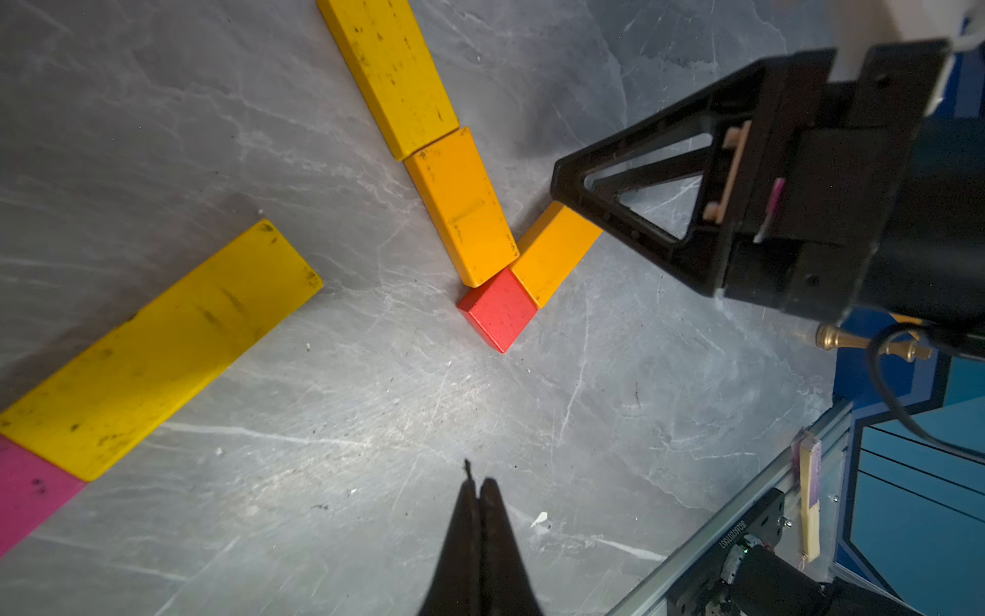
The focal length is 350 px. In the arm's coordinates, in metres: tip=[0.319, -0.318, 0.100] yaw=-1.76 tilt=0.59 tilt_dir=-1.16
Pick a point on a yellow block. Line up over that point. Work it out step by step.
Yellow block: pixel (87, 416)
Going straight down, the gripper lands at: (398, 391)
Gap right in the image ≈ -0.099 m
Gap up in the image ≈ 0.017 m, ignoring height (the point only appears below the landing spot because of the viewpoint)
Image right, in the arm's axes = (cos(yaw), sin(yaw)) = (cos(-1.76), sin(-1.76)) = (-0.188, -0.982)
Image up, in the arm's axes = (-sin(yaw), cos(yaw)) = (0.982, -0.188)
Move = gap right · image right + gap up · image up = -0.099 · (-0.188, -0.982) + 0.017 · (0.982, -0.188) = (0.035, 0.094) m
Target = tip + move = (0.319, -0.318) + (0.035, 0.094) = (0.354, -0.224) m
Length of the move = √(0.035² + 0.094²) = 0.100 m
Already lined up (within 0.02 m)? 0.100 ≥ 0.02, so no
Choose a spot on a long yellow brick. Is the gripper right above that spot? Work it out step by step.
Long yellow brick: pixel (449, 176)
Going straight down, the gripper lands at: (398, 391)
Gap right in the image ≈ 0.021 m
Gap up in the image ≈ 0.093 m
Image right, in the arm's axes = (cos(yaw), sin(yaw)) = (cos(-1.76), sin(-1.76)) = (-0.188, -0.982)
Image up, in the arm's axes = (-sin(yaw), cos(yaw)) = (0.982, -0.188)
Move = gap right · image right + gap up · image up = 0.021 · (-0.188, -0.982) + 0.093 · (0.982, -0.188) = (0.087, -0.038) m
Target = tip + move = (0.319, -0.318) + (0.087, -0.038) = (0.406, -0.356) m
Length of the move = √(0.087² + (-0.038)²) = 0.095 m
Lined up (within 0.02 m)? 0.095 ≥ 0.02, so no
